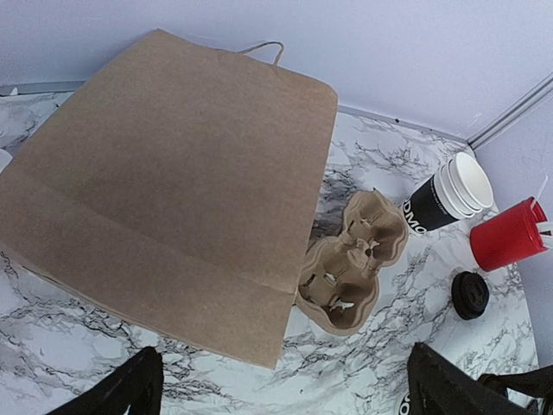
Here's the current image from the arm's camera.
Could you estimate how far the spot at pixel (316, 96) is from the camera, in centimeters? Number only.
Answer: 32.0
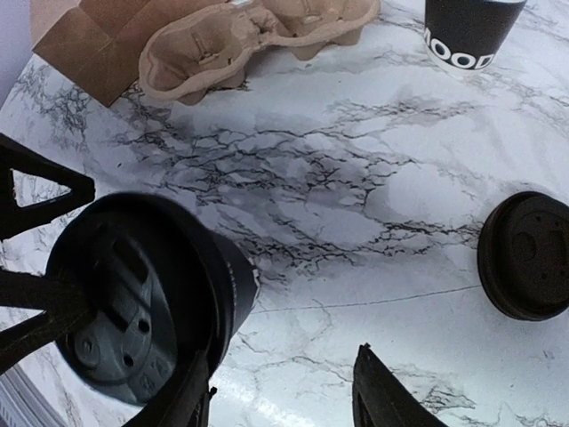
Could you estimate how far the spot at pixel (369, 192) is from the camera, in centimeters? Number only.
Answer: 20.8
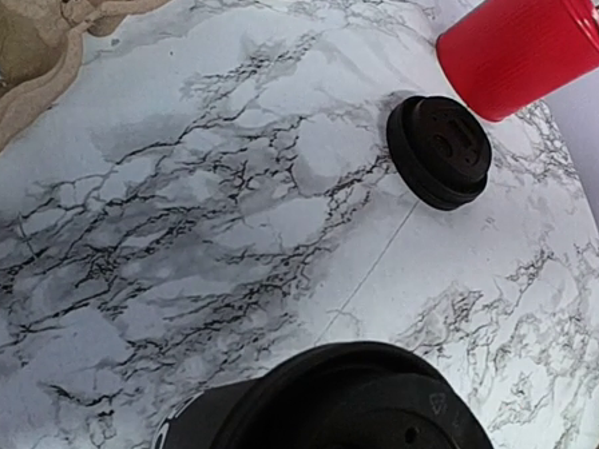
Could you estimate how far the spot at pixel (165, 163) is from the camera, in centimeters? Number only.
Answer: 22.0
